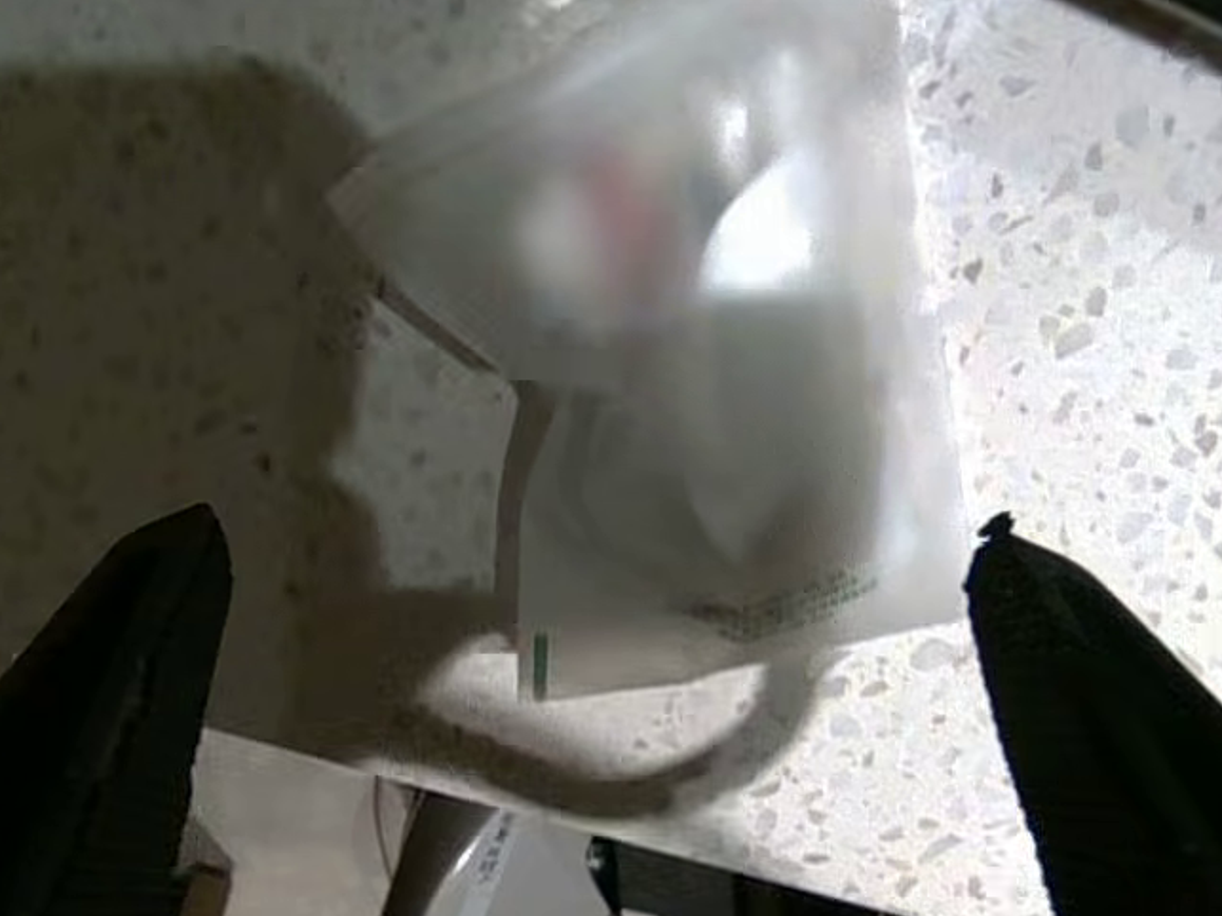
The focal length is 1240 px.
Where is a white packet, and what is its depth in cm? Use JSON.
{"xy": [639, 221], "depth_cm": 13.9}
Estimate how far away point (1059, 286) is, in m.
0.157
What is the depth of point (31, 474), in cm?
16.9
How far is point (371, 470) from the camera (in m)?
0.170
